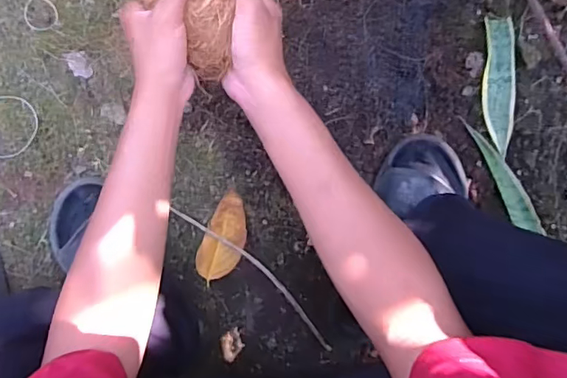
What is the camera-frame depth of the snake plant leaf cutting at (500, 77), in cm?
60.8
